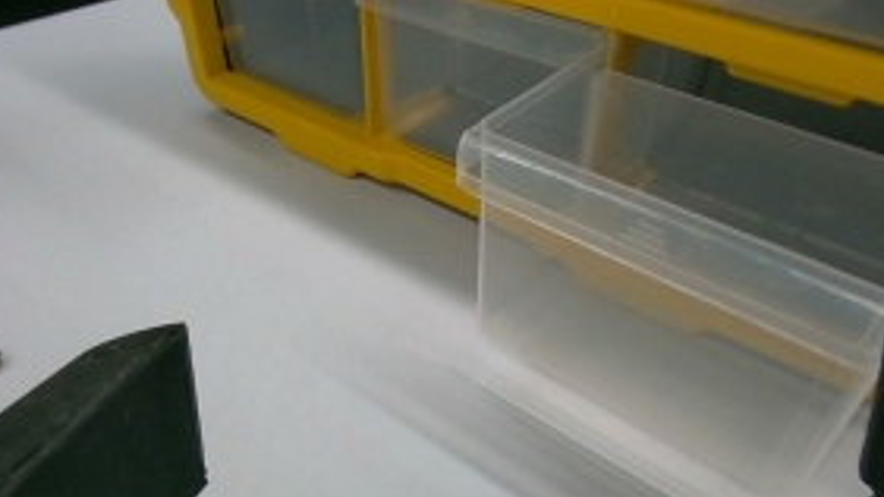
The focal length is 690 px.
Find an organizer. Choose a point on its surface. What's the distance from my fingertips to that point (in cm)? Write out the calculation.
Where the fingertips would meet: at (521, 341), depth ≈ 11.2 cm
Organizer: at (715, 246), depth ≈ 15.4 cm
Forward = object depth - fingertip depth = 15.4 - 11.2 = 4.2 cm
Right of the fingertips ≈ 4.7 cm
Down from the fingertips ≈ -1.9 cm
Straight-line distance = √(forward² + right² + down²) = √(4.2² + 4.7² + (-1.9)²) = 6.6 cm
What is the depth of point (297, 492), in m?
0.218
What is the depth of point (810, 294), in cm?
14.6
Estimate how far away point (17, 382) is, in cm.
24.9
